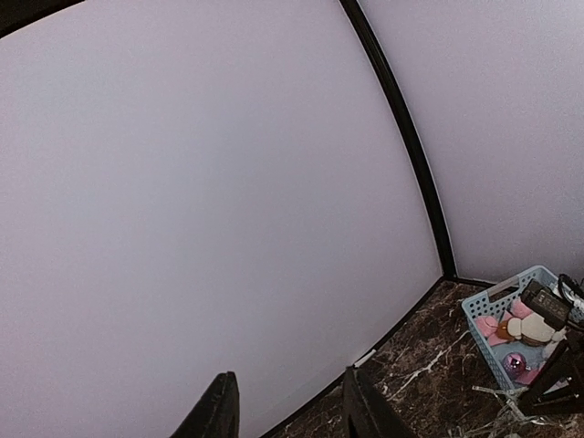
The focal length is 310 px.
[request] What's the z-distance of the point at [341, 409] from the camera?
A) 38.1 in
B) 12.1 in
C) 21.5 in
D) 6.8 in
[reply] C
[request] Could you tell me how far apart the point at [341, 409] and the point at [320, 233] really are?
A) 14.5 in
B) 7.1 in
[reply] A
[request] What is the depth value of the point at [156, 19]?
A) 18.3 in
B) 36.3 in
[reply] A
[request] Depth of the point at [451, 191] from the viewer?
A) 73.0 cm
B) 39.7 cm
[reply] A
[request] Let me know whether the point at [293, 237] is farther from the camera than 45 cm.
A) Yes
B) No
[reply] A
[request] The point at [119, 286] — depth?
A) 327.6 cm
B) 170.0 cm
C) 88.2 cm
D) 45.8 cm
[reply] D
